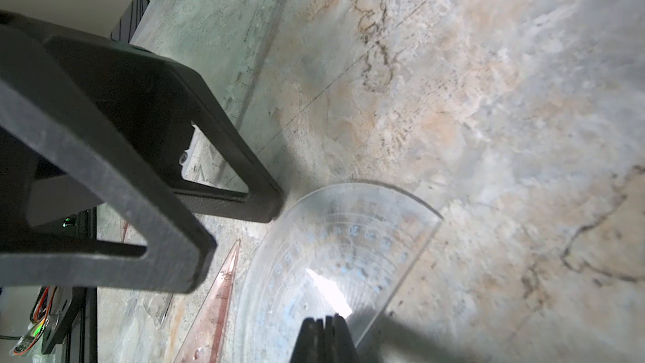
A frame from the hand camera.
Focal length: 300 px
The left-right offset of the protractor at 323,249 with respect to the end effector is 0.1 centimeters to the right.
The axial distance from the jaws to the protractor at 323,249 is 2.3 centimeters.
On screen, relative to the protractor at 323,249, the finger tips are lower.
